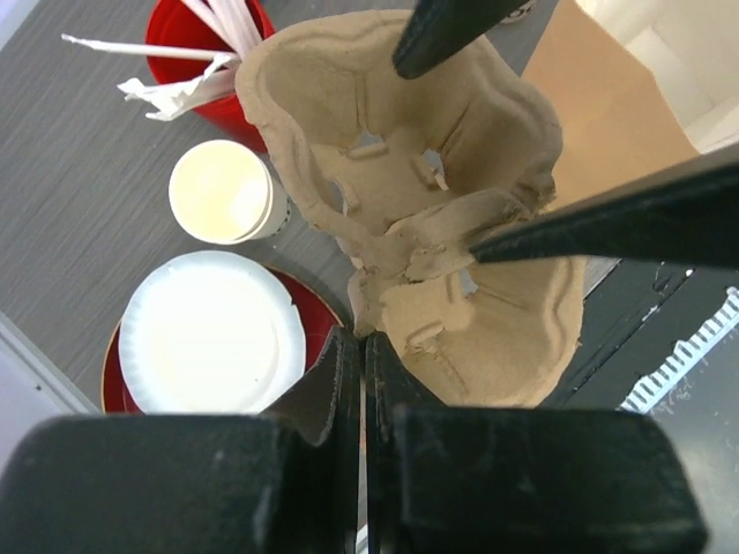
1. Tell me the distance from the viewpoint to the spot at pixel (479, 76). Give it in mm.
It's roughly 164 mm from the lens.
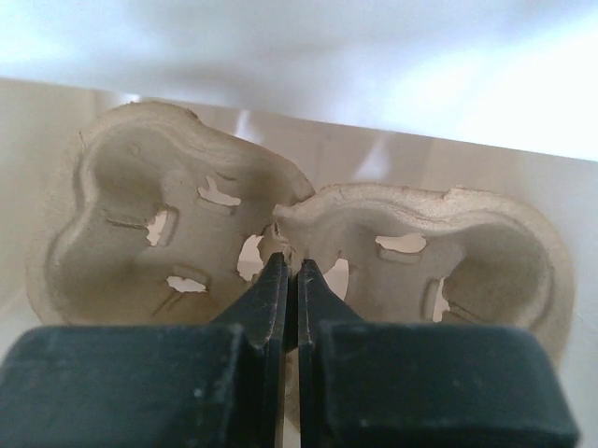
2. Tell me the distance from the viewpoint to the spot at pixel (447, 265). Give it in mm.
It's roughly 152 mm from the lens.
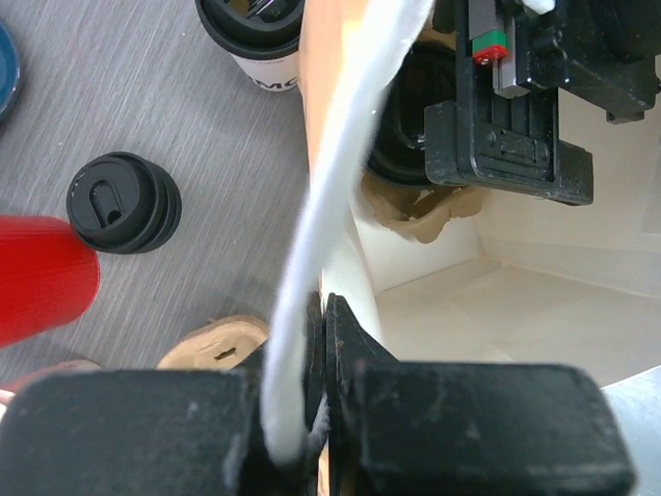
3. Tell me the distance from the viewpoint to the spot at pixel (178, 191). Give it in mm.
It's roughly 382 mm from the lens.
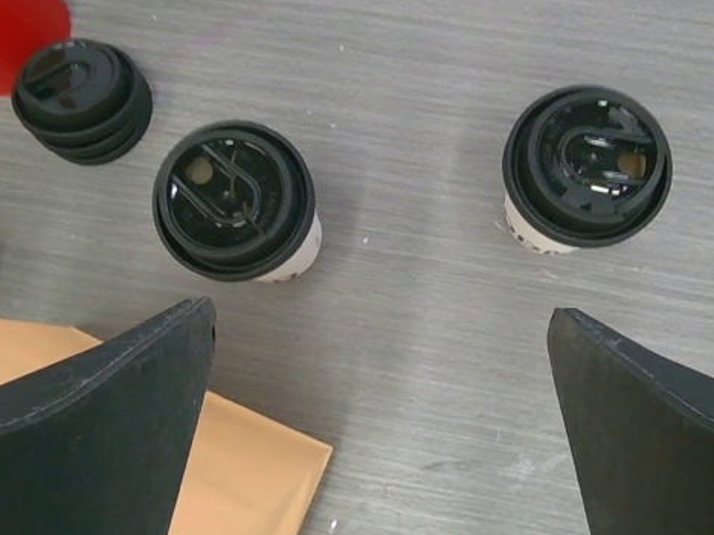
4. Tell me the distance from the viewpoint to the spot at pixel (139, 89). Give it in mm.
It's roughly 443 mm from the lens.
